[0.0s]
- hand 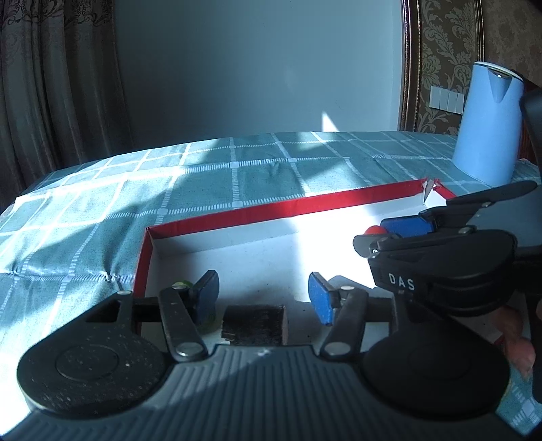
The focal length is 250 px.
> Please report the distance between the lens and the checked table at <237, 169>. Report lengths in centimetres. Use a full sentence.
Along the camera's viewing axis, the checked table at <237, 169> is 37.0 centimeters out.
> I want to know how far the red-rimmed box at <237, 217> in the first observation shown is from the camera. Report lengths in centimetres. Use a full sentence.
The red-rimmed box at <237, 217> in the first observation shown is at a depth of 22.2 centimeters.
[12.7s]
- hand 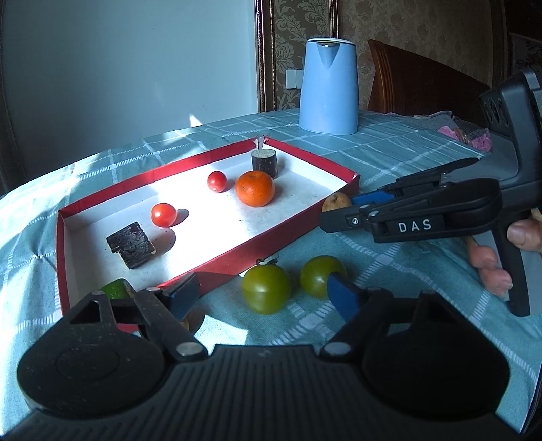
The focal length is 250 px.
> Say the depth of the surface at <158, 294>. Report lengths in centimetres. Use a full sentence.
Relative to the camera, the surface at <158, 294> sits at a depth of 10.2 centimeters.
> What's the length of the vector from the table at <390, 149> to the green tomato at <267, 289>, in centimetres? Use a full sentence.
The table at <390, 149> and the green tomato at <267, 289> sit about 43.8 centimeters from each other.
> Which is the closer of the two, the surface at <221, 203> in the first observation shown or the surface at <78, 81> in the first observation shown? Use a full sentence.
The nearer to the camera, of the surface at <221, 203> in the first observation shown and the surface at <78, 81> in the first observation shown, is the surface at <221, 203> in the first observation shown.
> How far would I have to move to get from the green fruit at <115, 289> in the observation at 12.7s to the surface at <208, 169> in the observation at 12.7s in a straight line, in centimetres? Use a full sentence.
The green fruit at <115, 289> in the observation at 12.7s and the surface at <208, 169> in the observation at 12.7s sit about 23.5 centimeters from each other.
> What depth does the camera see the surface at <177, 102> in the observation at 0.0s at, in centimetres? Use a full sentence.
The estimated depth of the surface at <177, 102> in the observation at 0.0s from the camera is 97.9 centimeters.
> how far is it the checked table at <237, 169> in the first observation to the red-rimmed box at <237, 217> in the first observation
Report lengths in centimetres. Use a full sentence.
The real-world distance between the checked table at <237, 169> in the first observation and the red-rimmed box at <237, 217> in the first observation is approximately 16.4 centimeters.
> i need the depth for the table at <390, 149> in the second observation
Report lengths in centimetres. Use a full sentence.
The camera sees the table at <390, 149> in the second observation at a depth of 45.9 centimeters.
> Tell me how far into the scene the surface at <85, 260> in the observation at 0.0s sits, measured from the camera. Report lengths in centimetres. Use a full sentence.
The surface at <85, 260> in the observation at 0.0s is at a depth of 21.0 centimeters.
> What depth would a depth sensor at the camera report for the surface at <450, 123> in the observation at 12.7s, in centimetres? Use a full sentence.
The surface at <450, 123> in the observation at 12.7s appears at a camera distance of 111.2 centimeters.
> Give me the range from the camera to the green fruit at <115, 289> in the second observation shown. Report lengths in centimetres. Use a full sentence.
The green fruit at <115, 289> in the second observation shown is at a depth of 14.5 centimeters.
